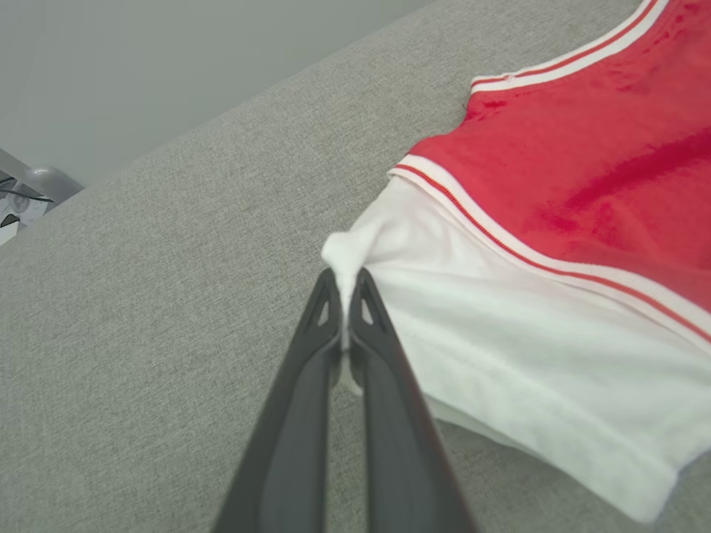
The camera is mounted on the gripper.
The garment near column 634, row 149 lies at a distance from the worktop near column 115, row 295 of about 27.1 cm.
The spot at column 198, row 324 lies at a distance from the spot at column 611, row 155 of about 20.9 cm.
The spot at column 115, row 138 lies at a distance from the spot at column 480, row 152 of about 48.1 cm.
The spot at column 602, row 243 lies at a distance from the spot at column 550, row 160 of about 4.4 cm.
